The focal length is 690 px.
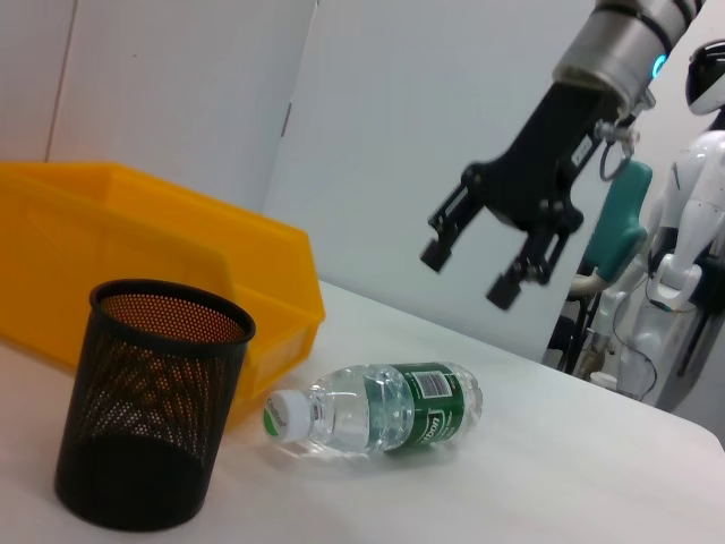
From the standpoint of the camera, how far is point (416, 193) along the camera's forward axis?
0.86m

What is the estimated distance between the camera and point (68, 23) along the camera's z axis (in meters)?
0.49

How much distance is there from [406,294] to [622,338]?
127.7 cm

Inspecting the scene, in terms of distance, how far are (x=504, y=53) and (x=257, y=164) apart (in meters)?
0.32

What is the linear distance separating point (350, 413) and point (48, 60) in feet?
1.04

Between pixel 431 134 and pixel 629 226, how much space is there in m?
0.92

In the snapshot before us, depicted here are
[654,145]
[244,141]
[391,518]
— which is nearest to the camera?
[391,518]

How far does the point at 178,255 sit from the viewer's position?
1.406ft

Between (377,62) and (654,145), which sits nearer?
(377,62)

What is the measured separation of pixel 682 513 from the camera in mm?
546

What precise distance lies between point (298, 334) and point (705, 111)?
6.343 ft

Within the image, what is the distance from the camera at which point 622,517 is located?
0.51 meters

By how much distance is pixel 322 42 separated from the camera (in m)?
0.85

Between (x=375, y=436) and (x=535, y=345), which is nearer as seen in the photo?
(x=375, y=436)

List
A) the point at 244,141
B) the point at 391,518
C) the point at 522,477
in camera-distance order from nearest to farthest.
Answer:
the point at 391,518, the point at 522,477, the point at 244,141

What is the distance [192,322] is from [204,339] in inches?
0.47

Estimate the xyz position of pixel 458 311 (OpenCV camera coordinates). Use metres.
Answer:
(0.131, 0.046, 0.871)

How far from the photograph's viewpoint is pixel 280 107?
859 millimetres

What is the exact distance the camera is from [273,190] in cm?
90.6

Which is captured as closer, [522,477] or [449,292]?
[522,477]

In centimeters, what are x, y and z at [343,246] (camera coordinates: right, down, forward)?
(-1.4, -3.7, 89.5)

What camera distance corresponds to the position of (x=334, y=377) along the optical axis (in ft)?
1.54

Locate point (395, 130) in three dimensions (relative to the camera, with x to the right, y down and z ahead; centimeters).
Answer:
(5.1, -17.8, 85.1)
